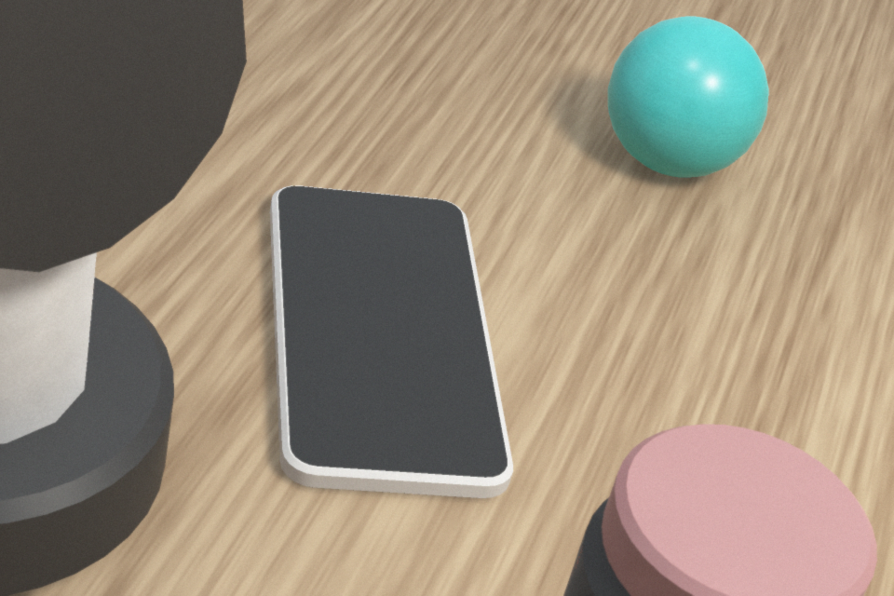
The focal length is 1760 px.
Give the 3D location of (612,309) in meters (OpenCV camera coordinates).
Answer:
(0.057, 0.004, 0.603)

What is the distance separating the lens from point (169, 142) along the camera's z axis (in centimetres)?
40.6

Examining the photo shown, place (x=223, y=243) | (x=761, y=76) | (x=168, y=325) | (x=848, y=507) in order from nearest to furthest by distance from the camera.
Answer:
(x=848, y=507) < (x=168, y=325) < (x=223, y=243) < (x=761, y=76)

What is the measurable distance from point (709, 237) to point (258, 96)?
0.580ft

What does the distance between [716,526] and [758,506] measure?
0.50 inches

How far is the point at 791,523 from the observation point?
1.189 ft

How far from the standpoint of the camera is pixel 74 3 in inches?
14.25

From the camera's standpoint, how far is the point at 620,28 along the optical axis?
76.4cm

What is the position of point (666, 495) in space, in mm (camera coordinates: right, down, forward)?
(45, 41, 362)

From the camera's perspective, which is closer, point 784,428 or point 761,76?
point 784,428

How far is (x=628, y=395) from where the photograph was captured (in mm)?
569

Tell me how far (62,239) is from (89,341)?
0.298 ft

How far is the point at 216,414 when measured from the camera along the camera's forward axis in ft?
1.72

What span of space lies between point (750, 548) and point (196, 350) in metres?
0.24

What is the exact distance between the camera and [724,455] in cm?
37.5

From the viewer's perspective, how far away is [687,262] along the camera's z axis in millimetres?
634

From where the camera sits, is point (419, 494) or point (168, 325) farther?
point (168, 325)

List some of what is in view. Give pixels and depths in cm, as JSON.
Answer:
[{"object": "phone", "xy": [383, 346], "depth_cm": 55.1}]
